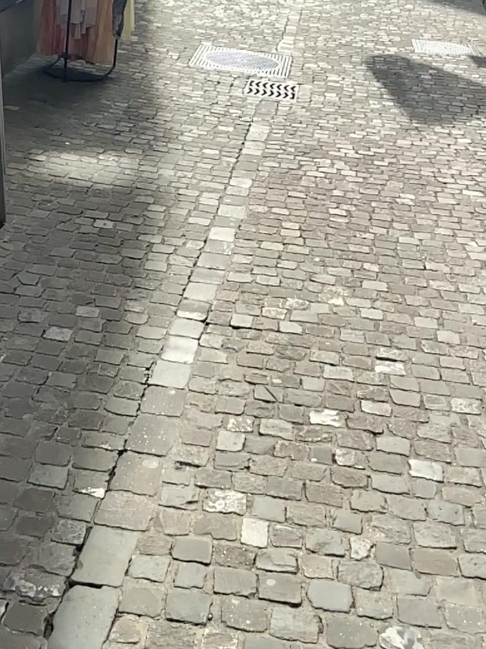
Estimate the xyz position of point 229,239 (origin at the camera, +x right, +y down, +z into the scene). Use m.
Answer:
(-0.06, -0.36, 4.39)

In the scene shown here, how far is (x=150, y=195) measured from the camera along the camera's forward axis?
479cm

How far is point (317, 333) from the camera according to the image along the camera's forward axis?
372 cm

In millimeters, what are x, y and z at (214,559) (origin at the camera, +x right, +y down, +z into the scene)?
(-67, 544, 2510)

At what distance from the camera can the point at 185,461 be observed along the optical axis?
2.88m

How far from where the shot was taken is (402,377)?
138 inches

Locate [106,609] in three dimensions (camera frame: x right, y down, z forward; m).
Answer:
(-0.29, 0.61, 2.31)

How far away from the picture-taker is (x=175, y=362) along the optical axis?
11.2ft

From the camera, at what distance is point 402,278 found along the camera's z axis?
4269 mm

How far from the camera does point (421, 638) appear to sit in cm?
234

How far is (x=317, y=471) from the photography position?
9.55ft

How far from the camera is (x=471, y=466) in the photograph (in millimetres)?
3022
